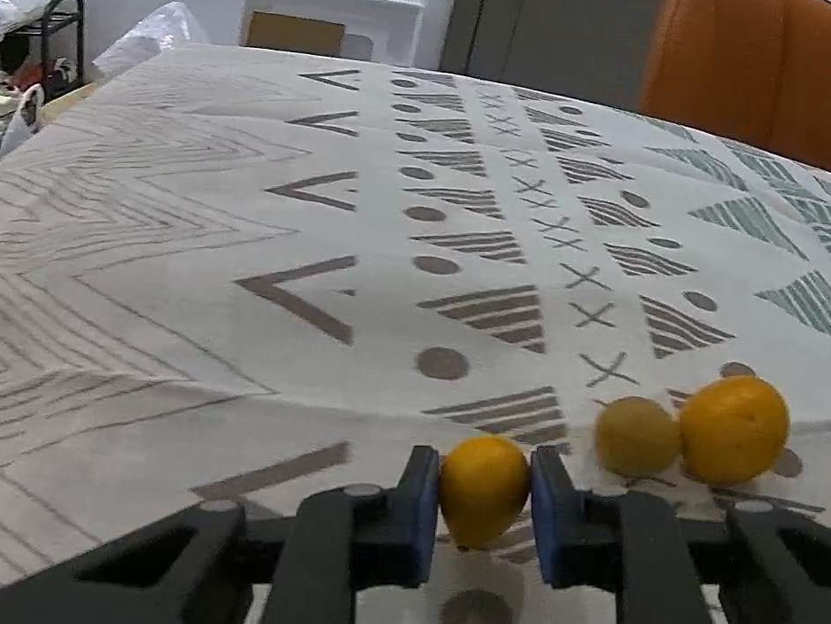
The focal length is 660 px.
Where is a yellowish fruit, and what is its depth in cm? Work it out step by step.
Pixel: (639, 437)
Opposite edges: (594, 443), (678, 431)
Span in the image = √((678 - 594)² + (443 - 431)²) = 85 px
Actual span ≈ 2.7 cm
Depth = focal length × actual span / span in the image = 660 × 2.7 / 85 = 21.0 cm
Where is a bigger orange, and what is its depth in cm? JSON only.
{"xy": [734, 430], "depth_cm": 19.4}
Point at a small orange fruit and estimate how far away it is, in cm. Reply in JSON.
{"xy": [484, 487], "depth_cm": 13.0}
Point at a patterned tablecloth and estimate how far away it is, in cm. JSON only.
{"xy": [141, 282], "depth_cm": 21.5}
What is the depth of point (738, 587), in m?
0.086
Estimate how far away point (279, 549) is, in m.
0.090
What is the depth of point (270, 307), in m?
0.222
